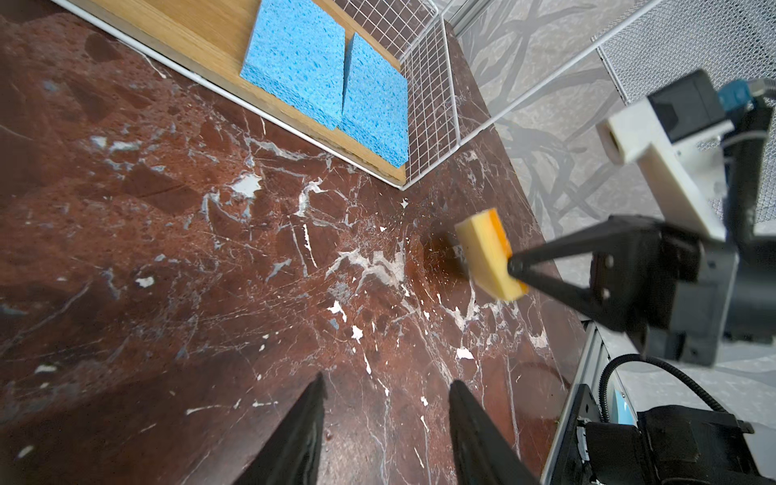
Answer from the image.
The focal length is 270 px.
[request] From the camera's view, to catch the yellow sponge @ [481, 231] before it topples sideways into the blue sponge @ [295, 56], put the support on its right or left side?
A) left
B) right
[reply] A) left
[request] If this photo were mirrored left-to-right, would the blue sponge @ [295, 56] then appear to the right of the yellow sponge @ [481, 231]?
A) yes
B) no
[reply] A) yes
